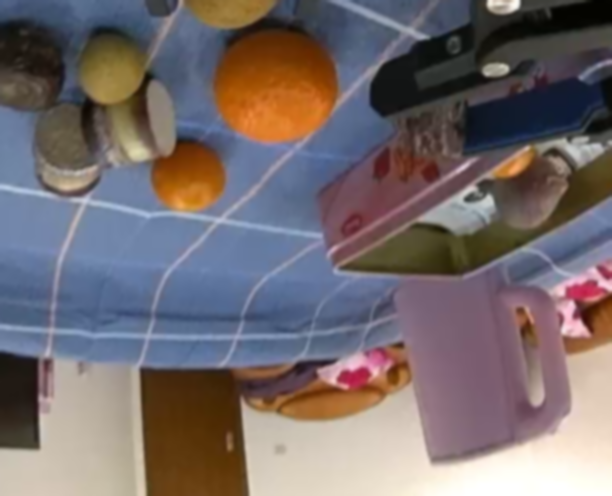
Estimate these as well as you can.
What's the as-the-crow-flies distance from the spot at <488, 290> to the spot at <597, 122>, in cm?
39.6 cm
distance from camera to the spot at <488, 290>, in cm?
51.6 cm
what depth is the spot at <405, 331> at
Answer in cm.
56.2 cm
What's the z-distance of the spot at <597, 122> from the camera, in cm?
14.2 cm
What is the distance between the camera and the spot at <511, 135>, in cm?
15.7 cm
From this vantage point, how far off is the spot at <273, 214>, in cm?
32.6 cm
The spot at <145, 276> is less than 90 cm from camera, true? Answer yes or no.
yes
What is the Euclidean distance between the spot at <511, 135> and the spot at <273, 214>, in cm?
19.3 cm
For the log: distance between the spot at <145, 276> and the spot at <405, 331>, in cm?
30.3 cm
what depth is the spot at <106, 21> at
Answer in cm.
15.5 cm
